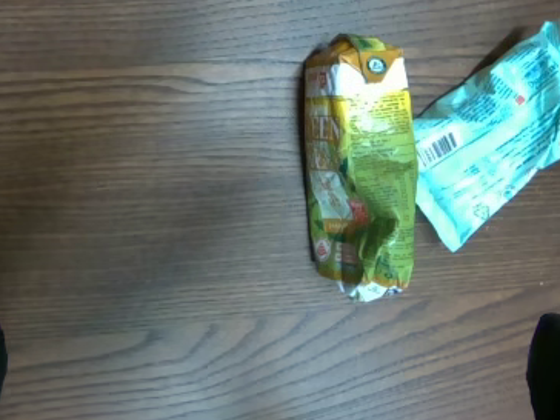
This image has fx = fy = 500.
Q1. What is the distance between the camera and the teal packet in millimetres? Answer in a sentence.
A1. From the viewpoint of this photo, the teal packet is 295 mm away.

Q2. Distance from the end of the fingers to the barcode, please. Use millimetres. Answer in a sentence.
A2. Measured at the fingertips, my distance to the barcode is 231 mm.

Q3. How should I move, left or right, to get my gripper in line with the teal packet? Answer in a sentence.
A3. To line up with the teal packet, the gripper must shift right.

